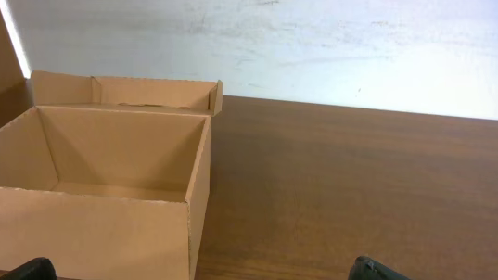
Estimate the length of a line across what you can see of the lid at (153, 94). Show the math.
Real size: about 22.2 cm
Edge pixels: (33, 88), (222, 98)
Apparent size = sqrt((222 - 33)^2 + (98 - 88)^2) = 189 px
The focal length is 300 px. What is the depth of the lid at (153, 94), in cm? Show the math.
Distance = focal length * real size / apparent size = 300 * 22.2 / 189 = 35.2 cm
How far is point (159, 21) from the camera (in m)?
0.567
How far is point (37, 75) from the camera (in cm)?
32.8
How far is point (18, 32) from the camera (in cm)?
64.3
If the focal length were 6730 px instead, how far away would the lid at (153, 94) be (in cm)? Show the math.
Distance = focal length * real size / apparent size = 6730 * 22.2 / 189 = 790.5 cm
